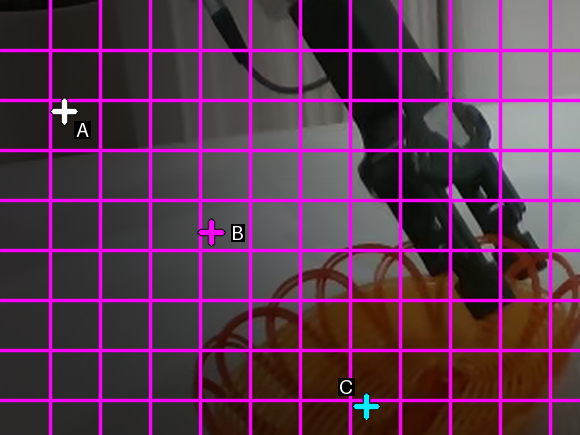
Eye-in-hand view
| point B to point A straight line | 170.8 cm. |
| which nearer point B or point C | Point C. |
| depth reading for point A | 229.2 cm. |
